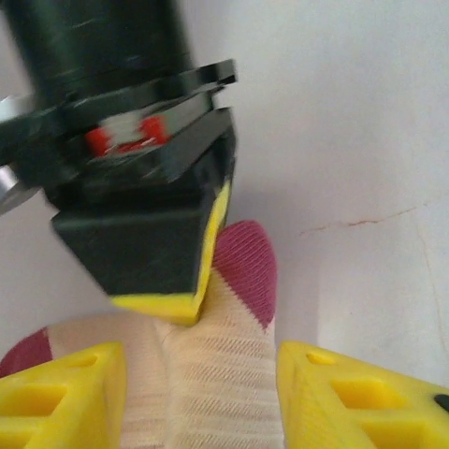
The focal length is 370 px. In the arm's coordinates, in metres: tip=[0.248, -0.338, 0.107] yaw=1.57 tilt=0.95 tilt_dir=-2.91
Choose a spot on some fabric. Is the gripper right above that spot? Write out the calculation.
Fabric: at (201, 379)
Going straight down, the gripper lands at: (242, 374)
Offset right in the picture ~ -0.015 m
Offset up in the picture ~ -0.001 m
Picture right, in the arm's axes = (cos(yaw), sin(yaw)) = (cos(1.57), sin(1.57)) = (0.001, 1.000)
Picture up, in the arm's axes = (-sin(yaw), cos(yaw)) = (-1.000, 0.001)
Move = offset right * picture right + offset up * picture up = -0.015 * (0.001, 1.000) + (-0.001) * (-1.000, 0.001) = (0.001, -0.015) m
Target = tip + move = (0.248, -0.338) + (0.001, -0.015) = (0.249, -0.353) m
Distance to move = sqrt(0.001**2 + (-0.015)**2) = 0.015 m
Lined up (within 0.02 m)? 0.015 < 0.02, so yes
